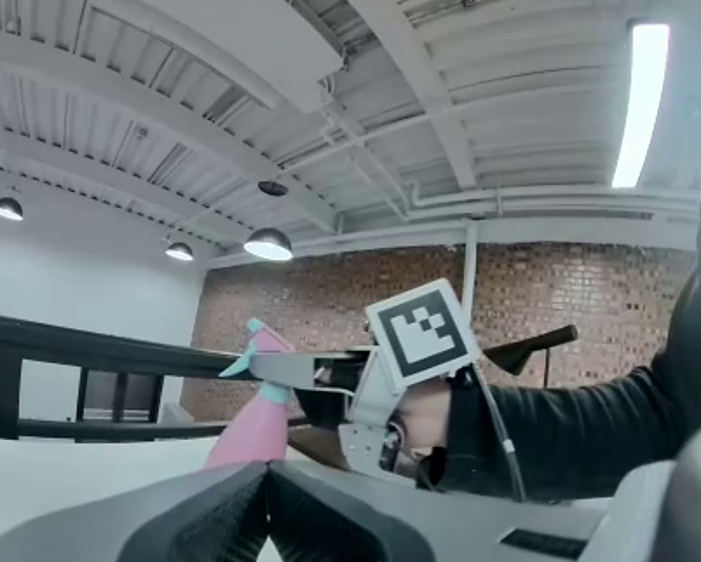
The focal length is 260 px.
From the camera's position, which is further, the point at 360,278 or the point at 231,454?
the point at 360,278

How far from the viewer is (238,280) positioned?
554.9 centimetres

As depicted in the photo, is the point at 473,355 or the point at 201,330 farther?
the point at 201,330

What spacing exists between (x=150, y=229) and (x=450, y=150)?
18.650 ft

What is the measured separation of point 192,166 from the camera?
3375 millimetres

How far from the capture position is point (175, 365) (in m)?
0.567

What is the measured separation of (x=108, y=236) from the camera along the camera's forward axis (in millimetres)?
3914

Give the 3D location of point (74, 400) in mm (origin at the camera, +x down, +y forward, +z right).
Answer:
(2212, 2959, -5342)

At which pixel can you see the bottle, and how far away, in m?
[251, 419], 0.229 m

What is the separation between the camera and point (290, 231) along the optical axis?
5.388m

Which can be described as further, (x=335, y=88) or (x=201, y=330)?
(x=201, y=330)

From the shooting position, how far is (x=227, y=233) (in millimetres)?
5062

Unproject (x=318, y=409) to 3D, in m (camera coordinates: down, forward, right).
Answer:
(0.132, 0.252, -0.029)

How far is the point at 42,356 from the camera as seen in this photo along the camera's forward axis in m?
0.300

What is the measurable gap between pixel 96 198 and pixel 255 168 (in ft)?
12.057

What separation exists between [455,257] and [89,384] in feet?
25.371

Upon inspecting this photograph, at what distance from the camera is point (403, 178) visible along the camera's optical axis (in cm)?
380.6

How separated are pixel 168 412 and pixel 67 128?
578.3 cm
